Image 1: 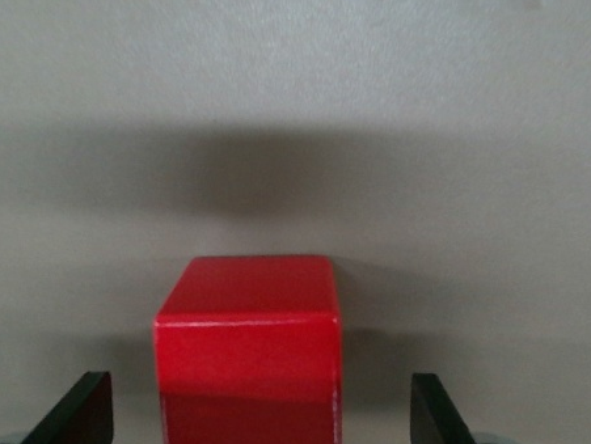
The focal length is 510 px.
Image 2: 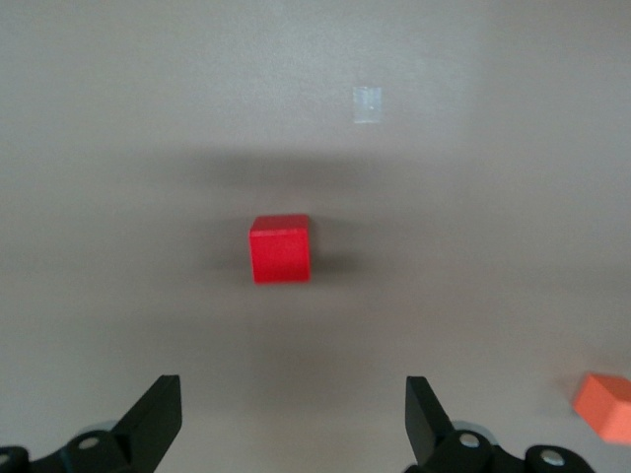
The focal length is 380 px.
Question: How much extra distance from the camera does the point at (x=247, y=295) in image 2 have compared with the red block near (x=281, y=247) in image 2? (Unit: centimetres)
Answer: 7.1

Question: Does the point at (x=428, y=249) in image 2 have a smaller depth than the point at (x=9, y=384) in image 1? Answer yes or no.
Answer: no

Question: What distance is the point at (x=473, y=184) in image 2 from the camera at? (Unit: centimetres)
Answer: 36.1

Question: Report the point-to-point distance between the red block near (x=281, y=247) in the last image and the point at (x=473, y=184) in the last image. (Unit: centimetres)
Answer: 19.2

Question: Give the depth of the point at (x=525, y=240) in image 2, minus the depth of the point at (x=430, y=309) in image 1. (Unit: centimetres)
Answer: 19.7

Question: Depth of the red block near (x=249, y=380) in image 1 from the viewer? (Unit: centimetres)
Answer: 13.8

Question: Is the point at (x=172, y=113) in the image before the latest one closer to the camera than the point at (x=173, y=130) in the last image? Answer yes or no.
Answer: yes

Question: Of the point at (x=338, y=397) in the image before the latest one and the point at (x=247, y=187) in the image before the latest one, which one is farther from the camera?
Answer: point at (x=247, y=187) in the image before the latest one

